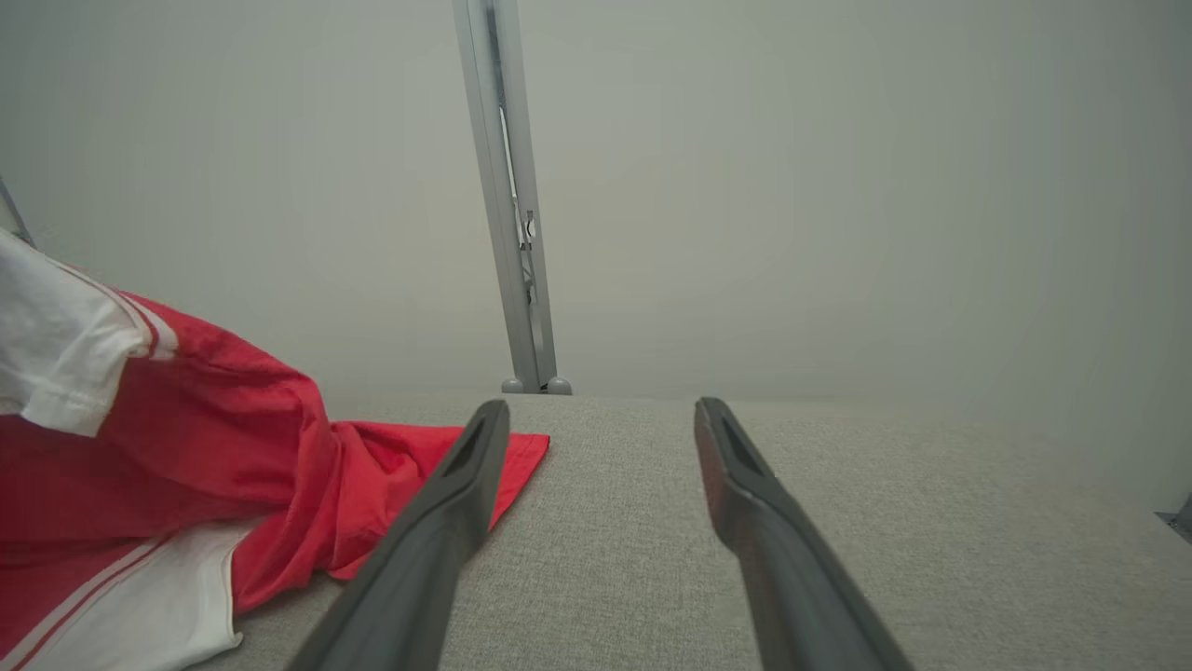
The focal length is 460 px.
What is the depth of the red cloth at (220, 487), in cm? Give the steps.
Real size ~ 14.4 cm
Edges: (192, 317), (242, 612)
Apparent size = sqrt((242 - 192)**2 + (612 - 317)**2) = 299 px
Depth = focal length * real size / apparent size = 460 * 14.4 / 299 = 22.2 cm
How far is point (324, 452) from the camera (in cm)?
24.5
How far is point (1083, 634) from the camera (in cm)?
19.1
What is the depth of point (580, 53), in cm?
54.1
